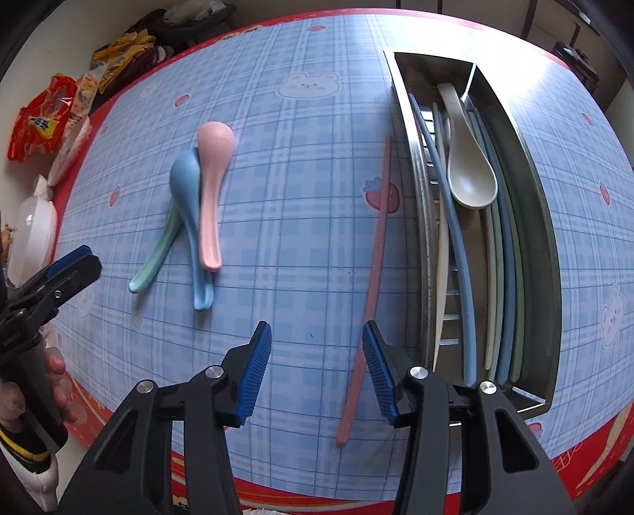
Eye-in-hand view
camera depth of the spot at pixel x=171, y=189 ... 17.7 cm
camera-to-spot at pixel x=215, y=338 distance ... 16.3 cm
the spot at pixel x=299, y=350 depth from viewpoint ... 15.1 cm
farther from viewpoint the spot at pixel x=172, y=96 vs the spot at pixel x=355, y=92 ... The spot at pixel x=172, y=96
